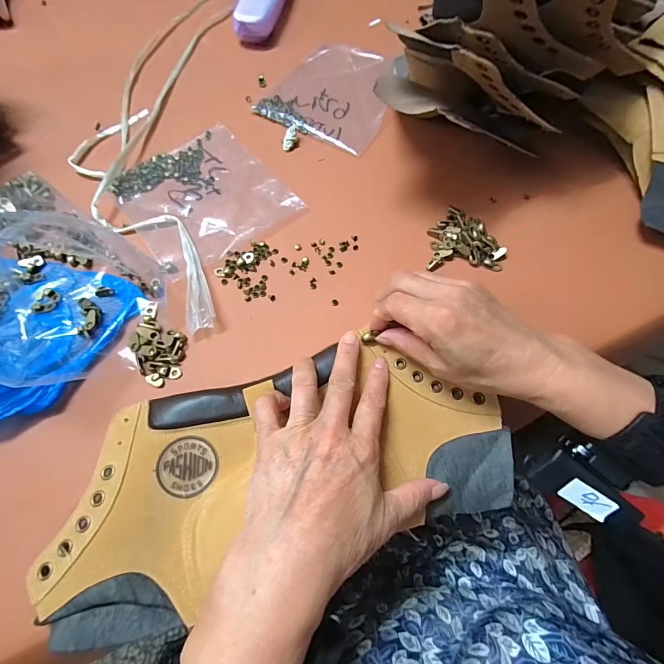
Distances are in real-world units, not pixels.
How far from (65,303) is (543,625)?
1.395ft

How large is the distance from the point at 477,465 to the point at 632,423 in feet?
0.323

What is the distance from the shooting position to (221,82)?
438 millimetres

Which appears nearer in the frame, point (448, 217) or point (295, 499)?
point (295, 499)

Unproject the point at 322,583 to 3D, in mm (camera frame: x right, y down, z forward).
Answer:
(-5, 121, 178)

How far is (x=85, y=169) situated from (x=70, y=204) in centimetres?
5.0

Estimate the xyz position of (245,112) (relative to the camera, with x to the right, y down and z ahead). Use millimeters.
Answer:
(-98, -250, 417)

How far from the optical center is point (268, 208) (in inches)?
14.00

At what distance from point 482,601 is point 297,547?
19.4 centimetres

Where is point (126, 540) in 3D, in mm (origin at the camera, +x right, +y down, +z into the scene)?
(-130, 132, 236)

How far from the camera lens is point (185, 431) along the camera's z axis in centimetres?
26.0

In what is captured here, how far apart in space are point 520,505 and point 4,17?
0.876 meters

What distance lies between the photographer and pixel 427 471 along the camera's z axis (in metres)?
0.262

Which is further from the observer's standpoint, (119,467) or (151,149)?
(151,149)

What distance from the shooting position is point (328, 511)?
0.195 metres

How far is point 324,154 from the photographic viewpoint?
1.268 ft

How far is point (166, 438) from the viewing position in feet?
0.848

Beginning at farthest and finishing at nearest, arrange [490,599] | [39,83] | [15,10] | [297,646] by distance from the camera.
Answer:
1. [15,10]
2. [39,83]
3. [490,599]
4. [297,646]

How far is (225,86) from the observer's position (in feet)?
1.428

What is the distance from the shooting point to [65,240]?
1.121 ft

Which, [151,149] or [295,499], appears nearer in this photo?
[295,499]

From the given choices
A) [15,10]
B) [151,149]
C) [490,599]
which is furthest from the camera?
[15,10]

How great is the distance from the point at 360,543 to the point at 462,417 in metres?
0.124
